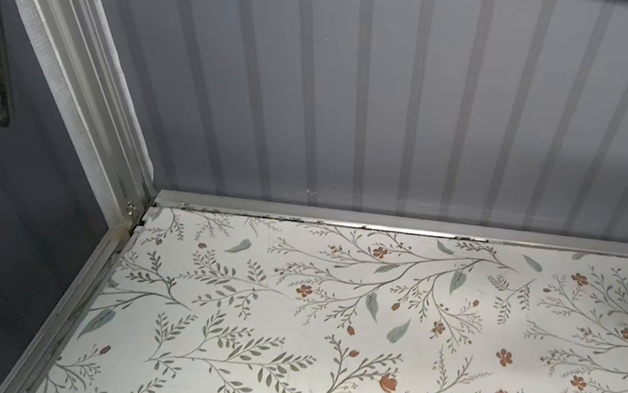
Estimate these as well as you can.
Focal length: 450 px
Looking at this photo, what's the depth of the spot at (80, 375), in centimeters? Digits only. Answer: 43.5
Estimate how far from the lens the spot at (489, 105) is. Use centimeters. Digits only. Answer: 45.3
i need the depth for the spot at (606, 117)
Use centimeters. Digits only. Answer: 42.6
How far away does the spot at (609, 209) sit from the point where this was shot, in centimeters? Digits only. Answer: 49.9
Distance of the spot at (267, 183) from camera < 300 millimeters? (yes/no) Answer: No.
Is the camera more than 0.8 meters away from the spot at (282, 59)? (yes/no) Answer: No.
